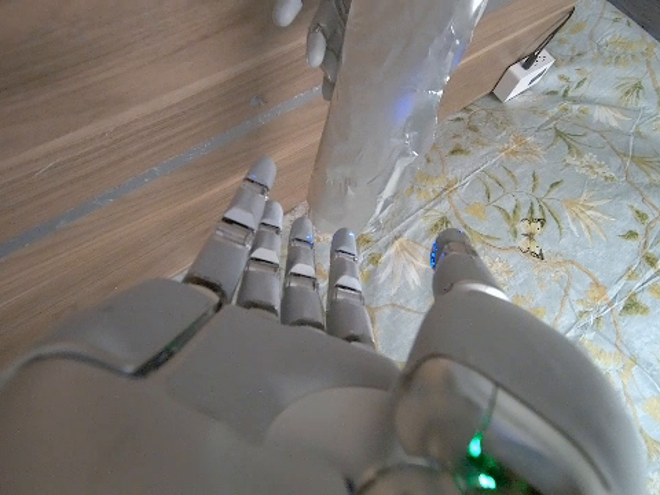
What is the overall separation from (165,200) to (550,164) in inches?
29.43

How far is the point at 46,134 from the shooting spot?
0.907 ft

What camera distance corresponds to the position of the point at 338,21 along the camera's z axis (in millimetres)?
250

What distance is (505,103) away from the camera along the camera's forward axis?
79.2 cm

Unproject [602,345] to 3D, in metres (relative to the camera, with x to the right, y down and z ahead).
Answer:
(0.483, 0.162, 0.529)

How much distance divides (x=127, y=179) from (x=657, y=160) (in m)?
0.998

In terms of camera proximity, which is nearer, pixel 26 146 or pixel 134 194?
pixel 26 146

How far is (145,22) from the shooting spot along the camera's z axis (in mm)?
258

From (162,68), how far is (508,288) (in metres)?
0.594

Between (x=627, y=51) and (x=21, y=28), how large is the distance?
116.3cm

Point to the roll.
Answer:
(384, 124)

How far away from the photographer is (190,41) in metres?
0.290

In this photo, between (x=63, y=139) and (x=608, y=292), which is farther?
(x=608, y=292)

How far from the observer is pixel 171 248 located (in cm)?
51.0

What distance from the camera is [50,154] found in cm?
29.1

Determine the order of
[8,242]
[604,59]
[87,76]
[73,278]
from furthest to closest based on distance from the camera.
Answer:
[604,59] > [73,278] > [8,242] > [87,76]

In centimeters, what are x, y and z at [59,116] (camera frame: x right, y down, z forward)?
(-23.5, -10.5, 27.3)

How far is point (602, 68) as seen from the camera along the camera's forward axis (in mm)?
794
